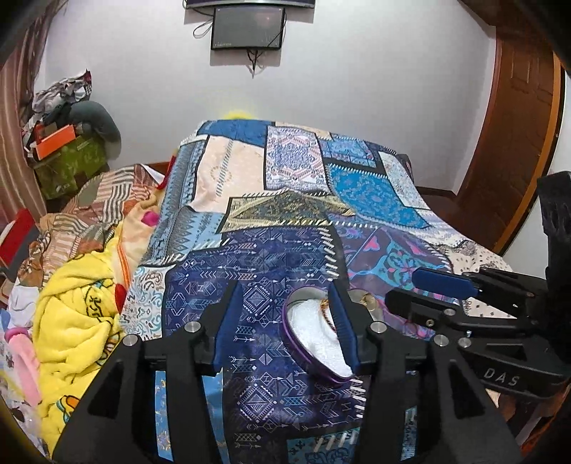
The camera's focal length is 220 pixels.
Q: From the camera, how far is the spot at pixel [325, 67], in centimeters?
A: Maybe 104.7 centimeters.
